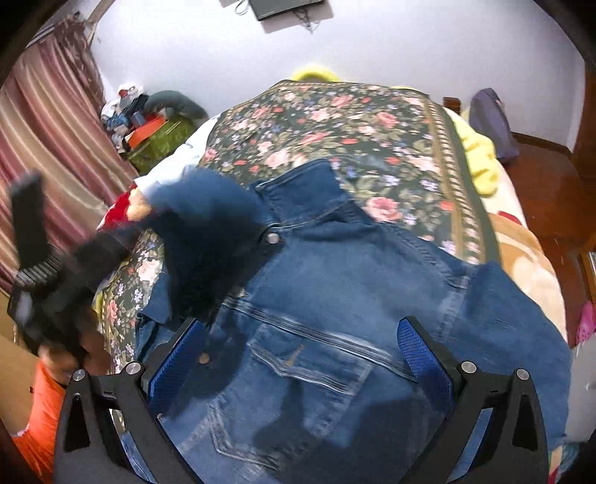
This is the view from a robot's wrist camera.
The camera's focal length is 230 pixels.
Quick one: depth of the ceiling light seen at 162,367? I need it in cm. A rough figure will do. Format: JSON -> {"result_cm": null}
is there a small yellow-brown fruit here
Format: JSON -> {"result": false}
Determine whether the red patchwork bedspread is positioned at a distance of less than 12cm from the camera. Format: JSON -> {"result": null}
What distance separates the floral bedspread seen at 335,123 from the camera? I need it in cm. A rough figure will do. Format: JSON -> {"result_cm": 44}
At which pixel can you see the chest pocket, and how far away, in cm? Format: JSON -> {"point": [308, 358], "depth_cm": 20}
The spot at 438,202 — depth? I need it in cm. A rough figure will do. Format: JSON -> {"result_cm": 25}
